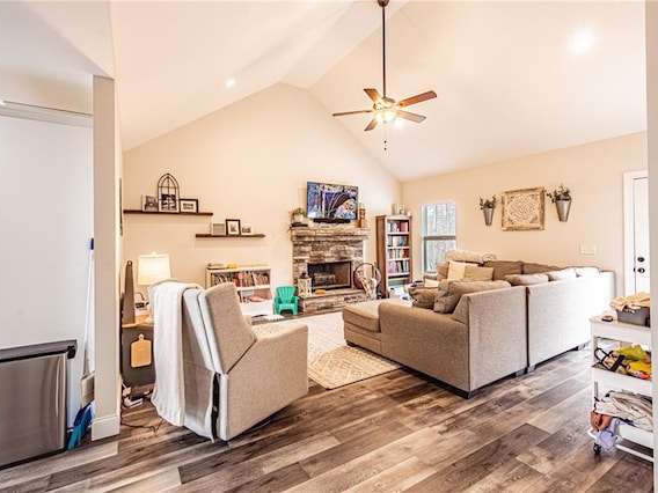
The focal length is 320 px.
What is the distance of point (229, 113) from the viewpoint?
5442 mm

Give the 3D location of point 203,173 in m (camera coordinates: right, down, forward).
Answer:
(-2.09, -1.22, 5.23)

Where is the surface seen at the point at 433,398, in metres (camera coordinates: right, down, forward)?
(0.86, 1.25, 2.61)

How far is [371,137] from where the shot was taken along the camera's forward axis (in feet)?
21.9

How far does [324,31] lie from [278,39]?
43.4 inches

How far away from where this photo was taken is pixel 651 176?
1.05 m

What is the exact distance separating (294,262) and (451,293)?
3.76m

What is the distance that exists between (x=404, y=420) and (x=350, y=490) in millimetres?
773

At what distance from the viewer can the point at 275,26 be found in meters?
3.01

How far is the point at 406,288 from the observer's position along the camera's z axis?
692 cm

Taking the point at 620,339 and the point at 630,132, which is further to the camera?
the point at 630,132

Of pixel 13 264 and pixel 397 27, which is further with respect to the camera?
pixel 397 27

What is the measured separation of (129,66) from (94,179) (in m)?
0.93

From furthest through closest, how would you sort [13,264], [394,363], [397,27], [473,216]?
[473,216], [397,27], [394,363], [13,264]

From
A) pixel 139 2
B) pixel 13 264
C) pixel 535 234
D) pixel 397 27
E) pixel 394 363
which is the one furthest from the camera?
pixel 535 234

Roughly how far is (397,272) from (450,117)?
3459 mm

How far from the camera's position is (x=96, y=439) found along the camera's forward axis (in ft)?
6.82

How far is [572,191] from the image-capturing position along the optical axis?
4824 millimetres

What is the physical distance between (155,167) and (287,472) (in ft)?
15.3

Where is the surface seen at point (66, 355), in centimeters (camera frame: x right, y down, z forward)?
(-169, 71, 203)

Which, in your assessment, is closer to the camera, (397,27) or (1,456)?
(1,456)

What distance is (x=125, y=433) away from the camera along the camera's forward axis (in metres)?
2.17

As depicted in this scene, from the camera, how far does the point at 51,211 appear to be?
7.88ft
